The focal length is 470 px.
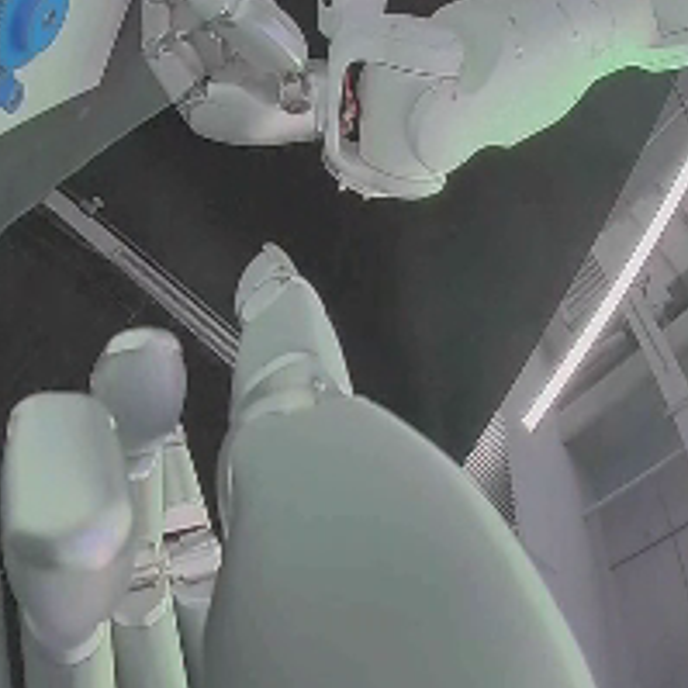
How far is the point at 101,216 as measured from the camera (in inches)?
39.92

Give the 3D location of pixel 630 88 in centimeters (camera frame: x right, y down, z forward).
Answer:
(89.6, -65.7, 127.3)

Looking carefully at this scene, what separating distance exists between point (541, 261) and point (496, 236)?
181 millimetres

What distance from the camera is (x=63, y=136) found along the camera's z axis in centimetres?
36.7

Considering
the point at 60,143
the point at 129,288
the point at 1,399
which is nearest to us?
the point at 60,143

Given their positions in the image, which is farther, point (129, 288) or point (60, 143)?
point (129, 288)

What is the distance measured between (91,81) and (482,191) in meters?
1.112

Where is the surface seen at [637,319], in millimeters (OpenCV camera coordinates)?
(1886, -183, 2736)

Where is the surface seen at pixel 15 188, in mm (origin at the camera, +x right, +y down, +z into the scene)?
(-266, -115, 323)

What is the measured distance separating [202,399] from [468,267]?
841mm

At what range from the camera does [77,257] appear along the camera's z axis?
0.793 meters

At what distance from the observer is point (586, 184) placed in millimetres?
1346

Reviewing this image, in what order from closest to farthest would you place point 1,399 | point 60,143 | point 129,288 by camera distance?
point 60,143 < point 1,399 < point 129,288

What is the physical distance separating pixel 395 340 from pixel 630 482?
2310 millimetres

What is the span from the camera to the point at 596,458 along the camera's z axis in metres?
3.018

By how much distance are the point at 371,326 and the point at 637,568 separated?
2292 millimetres

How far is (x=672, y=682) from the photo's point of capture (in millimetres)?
1828

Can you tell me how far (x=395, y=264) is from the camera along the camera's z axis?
129.1 cm

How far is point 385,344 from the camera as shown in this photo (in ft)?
4.461

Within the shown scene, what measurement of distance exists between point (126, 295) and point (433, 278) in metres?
0.834

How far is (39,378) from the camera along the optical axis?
683 millimetres

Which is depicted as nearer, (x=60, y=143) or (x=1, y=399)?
(x=60, y=143)
